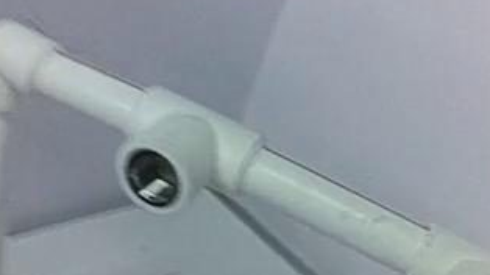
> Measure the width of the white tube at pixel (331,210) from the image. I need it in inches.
About 0.9 inches, judging by the image.
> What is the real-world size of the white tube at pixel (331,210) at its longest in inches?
Around 3.5 inches, longest side.
